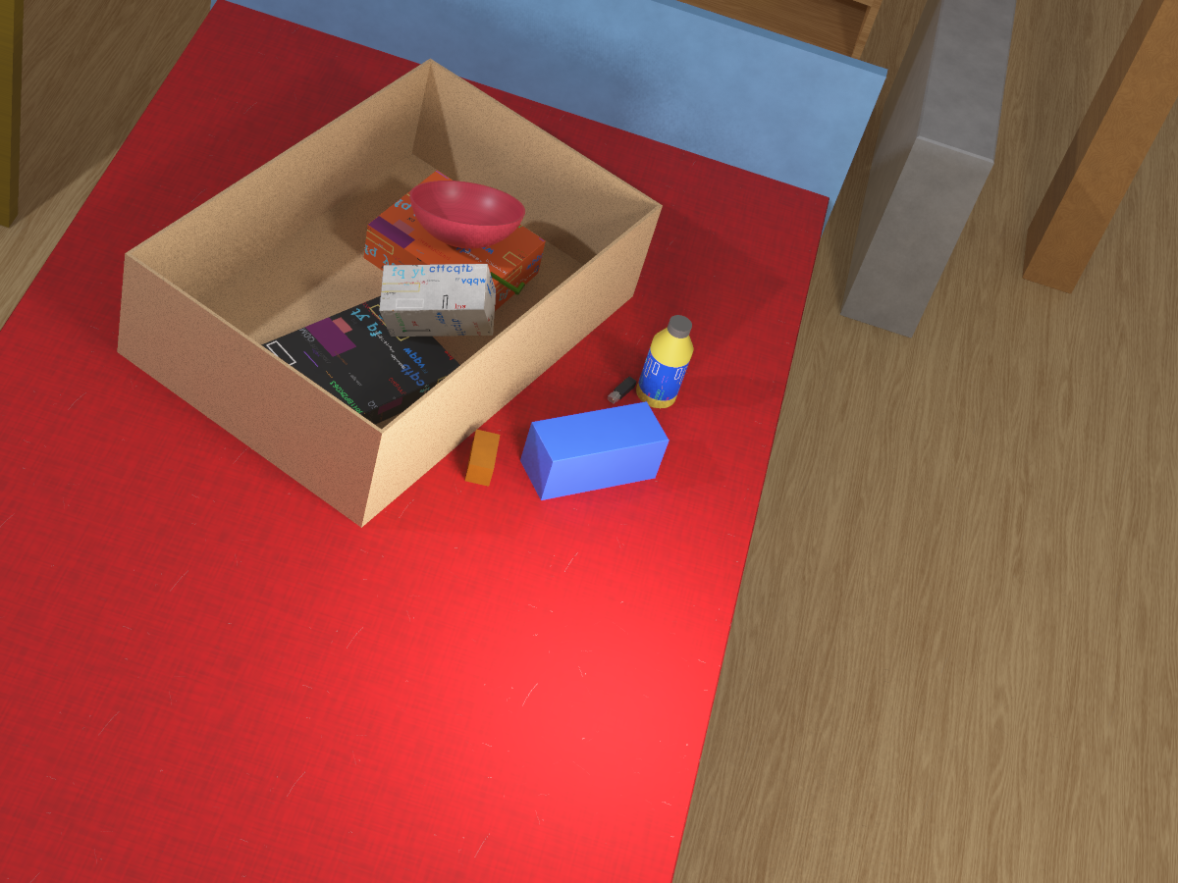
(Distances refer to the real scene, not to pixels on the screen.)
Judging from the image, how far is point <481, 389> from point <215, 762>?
2.0 feet
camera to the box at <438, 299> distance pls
8.5 feet
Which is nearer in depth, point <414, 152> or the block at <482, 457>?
the block at <482, 457>
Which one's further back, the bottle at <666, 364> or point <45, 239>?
point <45, 239>
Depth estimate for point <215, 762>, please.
7.3 feet
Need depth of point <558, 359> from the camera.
9.0 feet
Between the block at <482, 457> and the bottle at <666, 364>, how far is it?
0.9 feet
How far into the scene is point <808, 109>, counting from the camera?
9.9 feet
